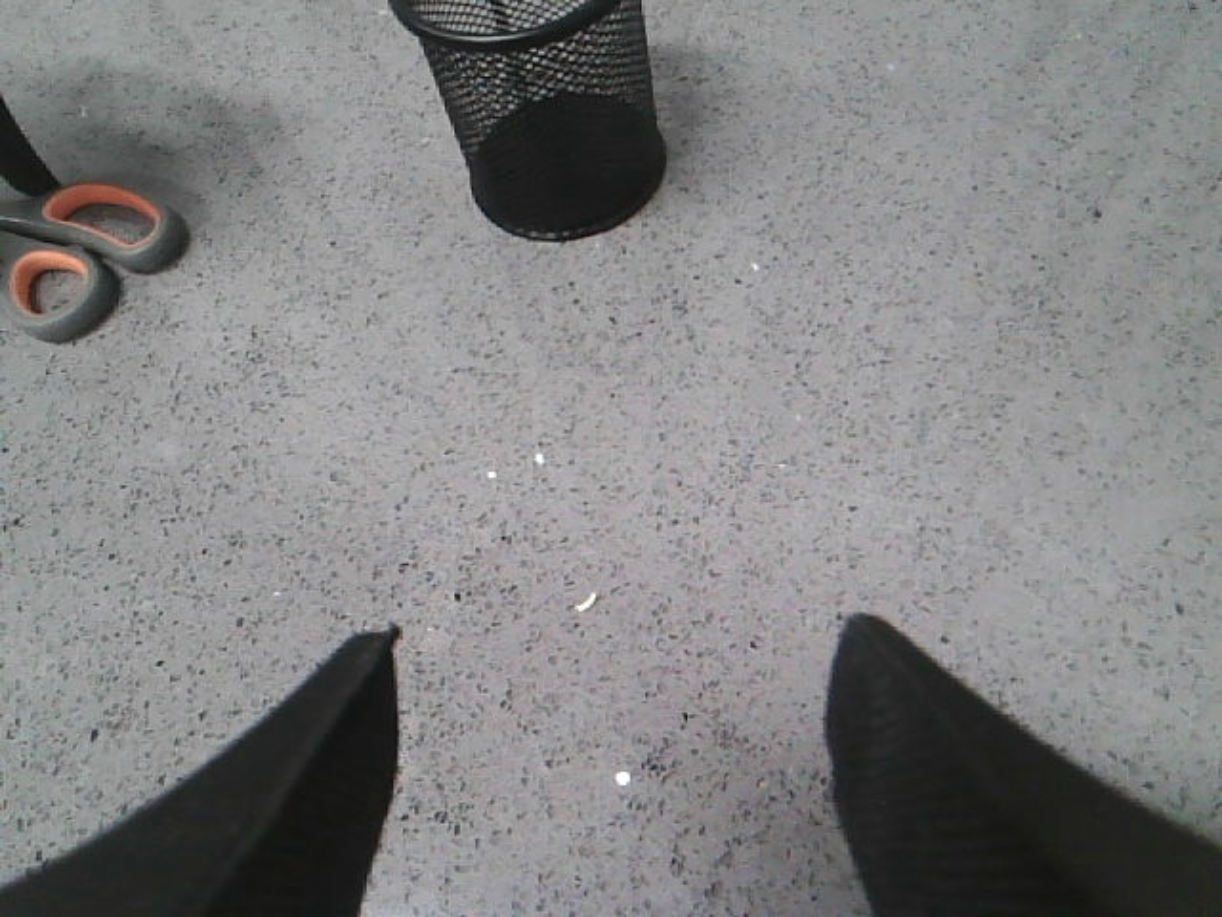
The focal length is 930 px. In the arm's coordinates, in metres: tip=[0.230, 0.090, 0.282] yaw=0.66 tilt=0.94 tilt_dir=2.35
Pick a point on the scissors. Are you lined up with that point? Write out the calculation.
Scissors: at (44, 239)
Going straight down, the gripper lands at: (722, 881)
Gap right in the picture ≈ -0.267 m
Gap up in the picture ≈ 0.261 m
Picture right, in the arm's axes = (cos(yaw), sin(yaw)) = (cos(0.66), sin(0.66)) = (0.790, 0.613)
Picture up, in the arm's axes = (-sin(yaw), cos(yaw)) = (-0.613, 0.790)
Move = gap right × picture right + gap up × picture up = -0.267 × (0.790, 0.613) + 0.261 × (-0.613, 0.790) = (-0.371, 0.043) m
Target = tip + move = (0.230, 0.090) + (-0.371, 0.043) = (-0.141, 0.133) m
Distance to move = √((-0.371)² + 0.043²) = 0.373 m
Lined up (within 0.02 m)? 0.373 ≥ 0.02, so no
